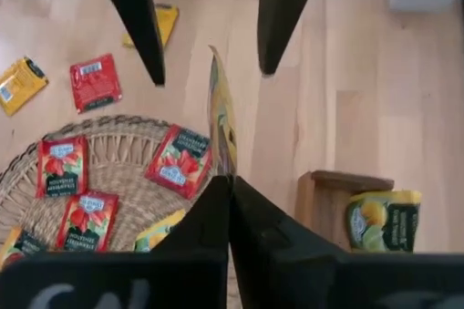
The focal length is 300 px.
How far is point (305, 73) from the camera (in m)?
0.381
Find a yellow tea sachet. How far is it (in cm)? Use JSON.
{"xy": [382, 211], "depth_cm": 27.7}
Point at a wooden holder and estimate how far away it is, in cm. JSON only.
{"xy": [325, 189], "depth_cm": 33.0}
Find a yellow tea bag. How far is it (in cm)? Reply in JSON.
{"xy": [22, 81], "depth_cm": 42.7}
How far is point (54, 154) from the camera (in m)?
0.381
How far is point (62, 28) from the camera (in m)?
0.449
